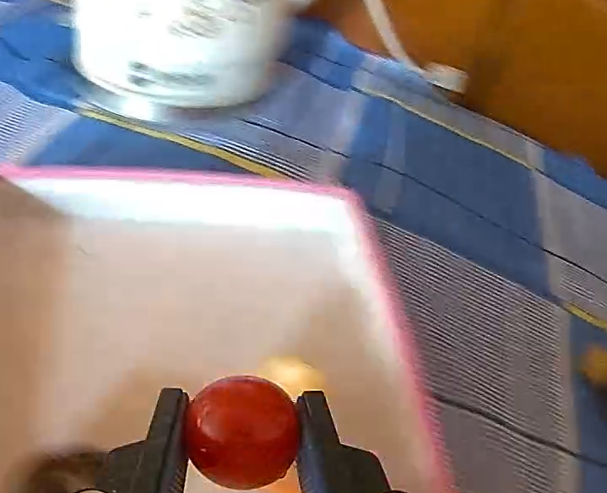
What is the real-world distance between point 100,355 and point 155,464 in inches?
5.11

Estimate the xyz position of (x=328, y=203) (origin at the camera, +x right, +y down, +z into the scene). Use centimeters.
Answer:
(1.3, -2.2, 26.1)

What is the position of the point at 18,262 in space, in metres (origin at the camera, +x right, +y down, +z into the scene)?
(-0.132, 0.006, 0.216)

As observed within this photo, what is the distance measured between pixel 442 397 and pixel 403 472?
5.8 cm

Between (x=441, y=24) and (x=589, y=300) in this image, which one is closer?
(x=589, y=300)

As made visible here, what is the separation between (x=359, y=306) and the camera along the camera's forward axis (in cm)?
23.9

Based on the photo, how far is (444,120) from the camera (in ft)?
1.40

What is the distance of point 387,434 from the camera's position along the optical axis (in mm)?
200

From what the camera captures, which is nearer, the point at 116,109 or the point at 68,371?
the point at 68,371

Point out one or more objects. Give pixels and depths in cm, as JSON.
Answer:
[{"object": "pink-rimmed tray", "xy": [187, 285], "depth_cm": 23.3}]

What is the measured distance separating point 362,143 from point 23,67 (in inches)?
10.00

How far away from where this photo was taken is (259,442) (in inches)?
3.86

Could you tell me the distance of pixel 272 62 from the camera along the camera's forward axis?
13.82 inches

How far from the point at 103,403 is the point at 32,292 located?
6.4 centimetres

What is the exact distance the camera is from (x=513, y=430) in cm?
23.2

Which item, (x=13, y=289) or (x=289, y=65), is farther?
(x=289, y=65)

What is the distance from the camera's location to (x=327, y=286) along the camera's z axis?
254 mm

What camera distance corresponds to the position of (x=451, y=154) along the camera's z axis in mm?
387
